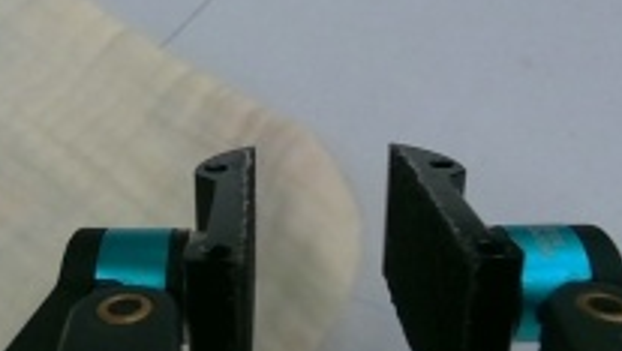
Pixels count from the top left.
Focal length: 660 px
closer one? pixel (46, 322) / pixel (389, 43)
I'd say pixel (46, 322).
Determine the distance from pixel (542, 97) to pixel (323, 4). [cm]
About 6.5 cm, straight-line.
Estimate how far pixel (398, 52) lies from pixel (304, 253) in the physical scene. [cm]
My estimate is 6.5 cm.
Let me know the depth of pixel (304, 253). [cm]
I'd estimate 15.3 cm.
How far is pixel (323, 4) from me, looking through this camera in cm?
About 18.9 cm from the camera.
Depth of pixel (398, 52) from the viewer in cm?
It's about 18.2 cm away.
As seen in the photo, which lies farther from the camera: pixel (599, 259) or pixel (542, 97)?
Pixel (542, 97) is the more distant one.
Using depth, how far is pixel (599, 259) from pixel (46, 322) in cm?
They're about 6.4 cm apart.
